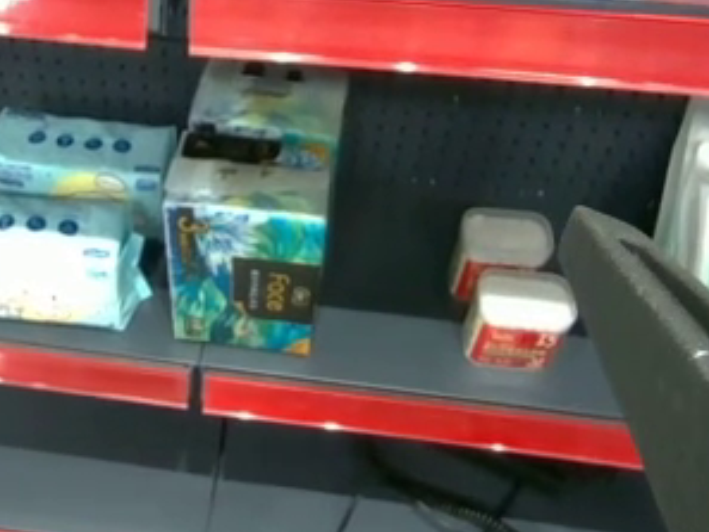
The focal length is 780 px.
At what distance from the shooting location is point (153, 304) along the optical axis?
75.0cm

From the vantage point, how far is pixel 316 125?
2.220ft

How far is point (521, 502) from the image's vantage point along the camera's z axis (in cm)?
107.5

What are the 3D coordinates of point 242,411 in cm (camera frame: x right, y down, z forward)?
(-10.6, 13.7, 72.7)

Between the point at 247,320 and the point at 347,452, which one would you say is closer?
the point at 247,320

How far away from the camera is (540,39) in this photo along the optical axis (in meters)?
0.452

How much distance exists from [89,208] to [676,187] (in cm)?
56.1

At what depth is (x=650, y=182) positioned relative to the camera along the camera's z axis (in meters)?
0.856

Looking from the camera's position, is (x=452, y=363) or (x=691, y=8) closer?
(x=691, y=8)

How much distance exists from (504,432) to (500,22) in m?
0.415

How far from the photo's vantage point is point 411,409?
0.729m

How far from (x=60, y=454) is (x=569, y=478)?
681 millimetres

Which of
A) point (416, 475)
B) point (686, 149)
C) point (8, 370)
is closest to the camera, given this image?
point (8, 370)

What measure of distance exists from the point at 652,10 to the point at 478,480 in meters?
0.753

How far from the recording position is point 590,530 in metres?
1.073

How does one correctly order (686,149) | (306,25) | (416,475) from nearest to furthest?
1. (306,25)
2. (686,149)
3. (416,475)

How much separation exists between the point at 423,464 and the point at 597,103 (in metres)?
0.523

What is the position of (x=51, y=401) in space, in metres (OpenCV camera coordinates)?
(-0.420, 0.191, 1.032)

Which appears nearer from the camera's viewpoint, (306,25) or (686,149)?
(306,25)

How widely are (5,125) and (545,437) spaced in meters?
0.605

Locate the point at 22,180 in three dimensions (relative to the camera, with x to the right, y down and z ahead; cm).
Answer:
(-32.7, -8.6, 72.7)

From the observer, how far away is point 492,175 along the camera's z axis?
2.786 ft

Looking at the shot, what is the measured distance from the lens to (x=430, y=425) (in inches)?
28.99
